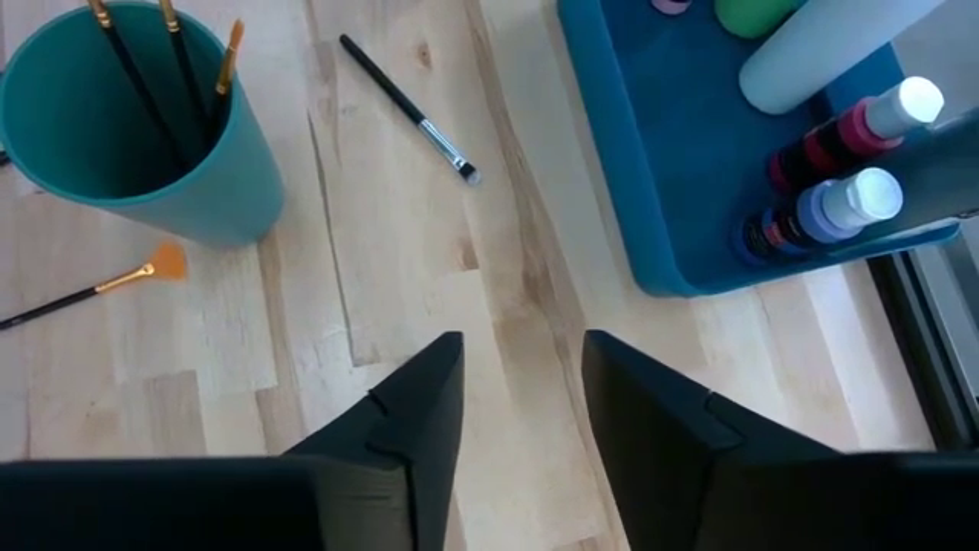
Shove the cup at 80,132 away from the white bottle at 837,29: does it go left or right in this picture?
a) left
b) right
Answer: a)
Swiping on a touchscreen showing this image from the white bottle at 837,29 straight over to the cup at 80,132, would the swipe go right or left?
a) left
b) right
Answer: a)
